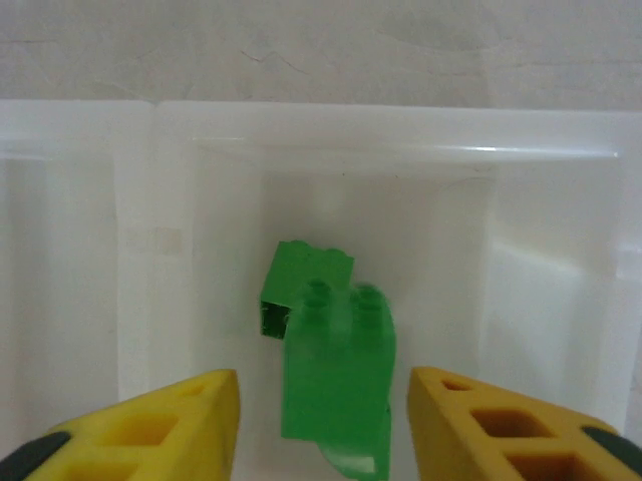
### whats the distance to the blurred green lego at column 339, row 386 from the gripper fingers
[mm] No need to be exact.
Distance from the fingertips to the blurred green lego at column 339, row 386: 23 millimeters.

